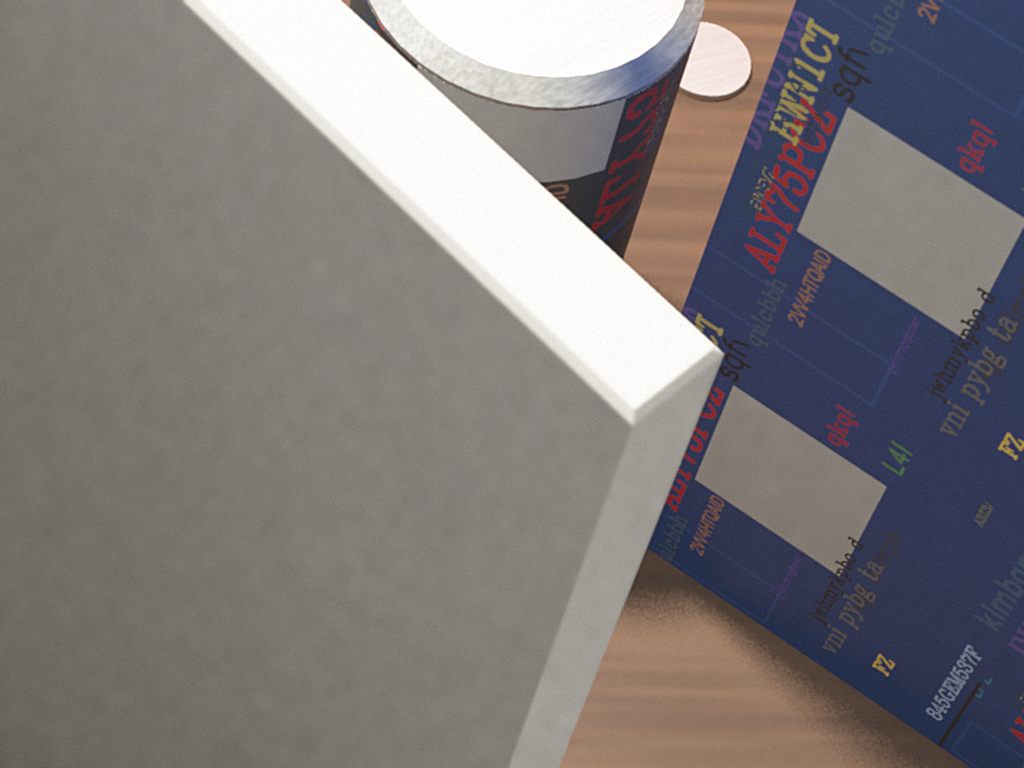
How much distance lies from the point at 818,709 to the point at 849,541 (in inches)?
1.95

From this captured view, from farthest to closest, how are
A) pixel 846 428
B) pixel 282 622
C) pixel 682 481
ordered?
pixel 682 481
pixel 846 428
pixel 282 622

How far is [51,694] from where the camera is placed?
0.489m

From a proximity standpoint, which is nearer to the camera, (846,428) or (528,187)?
(528,187)

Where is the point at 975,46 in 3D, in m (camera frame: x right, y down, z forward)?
(0.073, -0.053, 0.447)

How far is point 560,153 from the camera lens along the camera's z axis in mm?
530

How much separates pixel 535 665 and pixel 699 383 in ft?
0.183

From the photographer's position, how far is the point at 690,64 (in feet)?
2.228

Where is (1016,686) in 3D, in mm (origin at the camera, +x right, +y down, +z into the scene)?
(100, 60, 561)

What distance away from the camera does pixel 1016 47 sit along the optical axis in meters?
0.442

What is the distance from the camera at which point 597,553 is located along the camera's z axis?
320 mm

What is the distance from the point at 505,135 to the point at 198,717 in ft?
0.450

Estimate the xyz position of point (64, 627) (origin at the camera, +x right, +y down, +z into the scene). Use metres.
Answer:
(-0.073, 0.040, 0.464)

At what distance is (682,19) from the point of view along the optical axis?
0.529 metres

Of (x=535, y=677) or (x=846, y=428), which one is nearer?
(x=535, y=677)

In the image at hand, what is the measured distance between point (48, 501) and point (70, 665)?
0.152 feet

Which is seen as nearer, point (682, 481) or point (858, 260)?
point (858, 260)

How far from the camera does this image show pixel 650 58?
523 millimetres

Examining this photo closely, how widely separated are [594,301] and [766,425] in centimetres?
25.5

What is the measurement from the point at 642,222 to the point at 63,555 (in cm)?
24.1

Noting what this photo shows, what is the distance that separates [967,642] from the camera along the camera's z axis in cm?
56.1

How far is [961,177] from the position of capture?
0.470 meters

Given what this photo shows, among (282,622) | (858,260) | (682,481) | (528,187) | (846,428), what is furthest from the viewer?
(682,481)
